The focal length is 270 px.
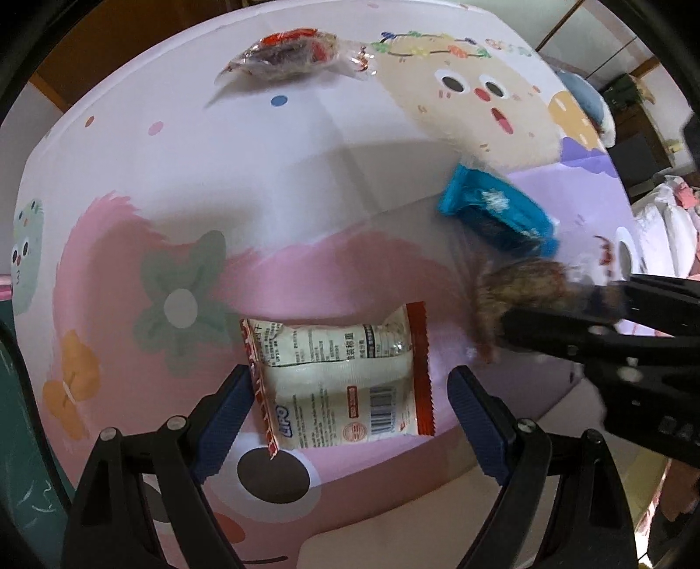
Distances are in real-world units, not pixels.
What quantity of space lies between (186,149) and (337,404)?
164 millimetres

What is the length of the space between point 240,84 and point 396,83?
0.342 feet

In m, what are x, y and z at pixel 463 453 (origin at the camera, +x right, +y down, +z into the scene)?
(0.068, 0.092, 0.129)

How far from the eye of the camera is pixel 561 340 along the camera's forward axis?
0.08 meters

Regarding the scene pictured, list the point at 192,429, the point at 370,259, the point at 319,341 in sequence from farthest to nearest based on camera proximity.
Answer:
the point at 370,259 > the point at 319,341 > the point at 192,429

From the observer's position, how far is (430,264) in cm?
13.1

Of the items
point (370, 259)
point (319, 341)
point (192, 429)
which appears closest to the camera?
point (192, 429)

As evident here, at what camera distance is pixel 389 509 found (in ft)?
0.41

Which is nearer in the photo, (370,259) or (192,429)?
(192,429)

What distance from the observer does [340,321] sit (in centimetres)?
12.6

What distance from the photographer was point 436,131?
137 mm

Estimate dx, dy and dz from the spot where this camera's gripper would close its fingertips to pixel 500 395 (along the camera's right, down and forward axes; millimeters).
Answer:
(90, 23, 2)

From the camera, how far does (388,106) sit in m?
0.13

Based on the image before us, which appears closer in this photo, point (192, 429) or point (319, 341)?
point (192, 429)

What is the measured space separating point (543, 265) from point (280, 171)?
14.1 cm

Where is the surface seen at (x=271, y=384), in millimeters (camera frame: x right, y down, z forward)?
(-33, 37, 107)

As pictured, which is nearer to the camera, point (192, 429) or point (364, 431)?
point (192, 429)

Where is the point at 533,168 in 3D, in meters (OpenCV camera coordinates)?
(0.133, -0.092, 0.143)

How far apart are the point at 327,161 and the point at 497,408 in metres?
0.14

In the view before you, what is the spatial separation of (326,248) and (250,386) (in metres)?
0.07

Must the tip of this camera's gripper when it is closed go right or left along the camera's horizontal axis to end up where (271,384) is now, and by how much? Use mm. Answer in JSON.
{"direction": "left", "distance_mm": 32}

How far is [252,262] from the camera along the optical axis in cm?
12.3

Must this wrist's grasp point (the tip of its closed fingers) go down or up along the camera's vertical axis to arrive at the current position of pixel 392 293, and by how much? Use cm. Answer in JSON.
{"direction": "up", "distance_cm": 3.6}

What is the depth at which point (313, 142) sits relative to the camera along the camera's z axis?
0.13 metres

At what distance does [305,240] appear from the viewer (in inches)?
4.97

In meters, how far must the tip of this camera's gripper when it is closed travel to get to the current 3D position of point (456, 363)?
0.06

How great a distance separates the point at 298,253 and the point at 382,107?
0.345ft
